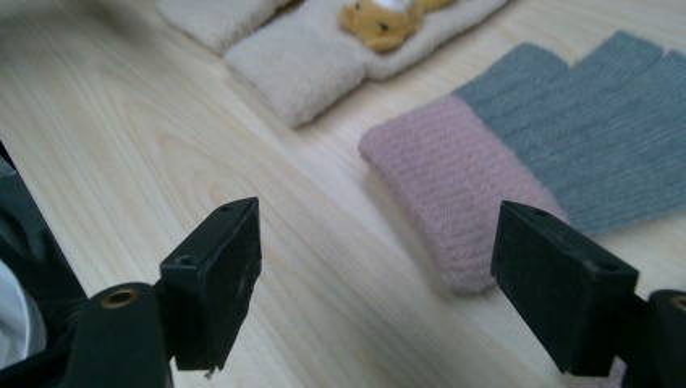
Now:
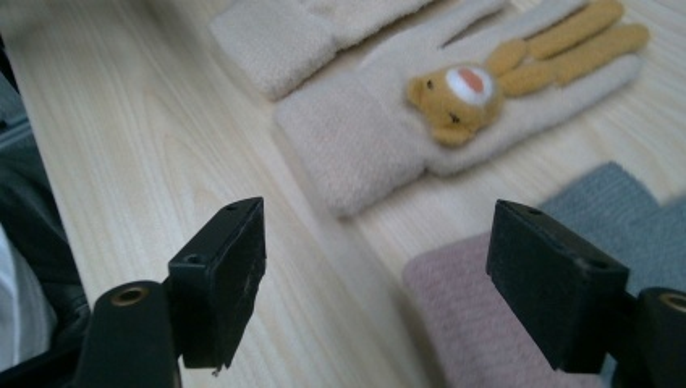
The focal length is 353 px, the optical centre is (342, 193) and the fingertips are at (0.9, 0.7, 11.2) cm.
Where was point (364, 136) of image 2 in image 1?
[308, 55]
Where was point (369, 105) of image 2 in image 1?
[309, 35]
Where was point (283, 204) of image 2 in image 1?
[244, 131]
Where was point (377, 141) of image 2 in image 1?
[320, 56]
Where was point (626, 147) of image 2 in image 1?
[536, 35]
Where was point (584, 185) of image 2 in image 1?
[505, 61]
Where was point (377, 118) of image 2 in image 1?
[317, 42]
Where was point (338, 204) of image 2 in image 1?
[293, 110]
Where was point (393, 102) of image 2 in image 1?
[330, 29]
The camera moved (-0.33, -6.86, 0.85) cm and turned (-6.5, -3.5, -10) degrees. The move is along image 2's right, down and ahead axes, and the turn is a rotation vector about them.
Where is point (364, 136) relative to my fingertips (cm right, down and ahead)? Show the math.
In image 1: (308, 55)
Lens distortion: small
Corrected for the turn = (308, 55) rotated by (6.5, 3.5, 10) degrees = (358, 5)
Disparity in y = 5 - 136 = -131 px
Pixels from centre = 5 - 193 = -188 px
Depth = (focal length × move down - pixels from centre × move ahead) / disparity = (353 × (-6.86) - (-188) × 0.85) / (-131) = (-2421.58 - (-159.8)) / (-131) = -2261.78 / (-131) = 17.3 cm
Right of the camera = (x - centre x) × depth / focal length = (364 - 342) × 17.3 / 353 = 1.1 cm
Down from the camera = (y - centre y) × depth / focal length = (136 - 193) × 17.3 / 353 = -2.8 cm
From the fingertips = (right, down, depth) - fingertips = (1.1, -2.8, 17.3) - (0.9, 0.7, 11.2) = (0.2, -3.5, 6.1) cm
Is that point where the fingertips would close? no
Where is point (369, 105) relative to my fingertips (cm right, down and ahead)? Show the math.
In image 1: (309, 35)
Lens distortion: small
Corrected for the turn = (309, 35) rotated by (6.5, 3.5, 10) degrees = (362, -17)
Disparity in y = -17 - 105 = -122 px
Pixels from centre = -17 - 193 = -210 px
Depth = (focal length × move down - pixels from centre × move ahead) / disparity = (353 × (-6.86) - (-210) × 0.85) / (-122) = (-2421.58 - (-178.5)) / (-122) = -2243.08 / (-122) = 18.4 cm
Right of the camera = (x - centre x) × depth / focal length = (369 - 342) × 18.4 / 353 = 1.4 cm
Down from the camera = (y - centre y) × depth / focal length = (105 - 193) × 18.4 / 353 = -4.6 cm
From the fingertips = (right, down, depth) - fingertips = (1.4, -4.6, 18.4) - (0.9, 0.7, 11.2) = (0.5, -5.3, 7.2) cm
Is that point where the fingertips would close? no
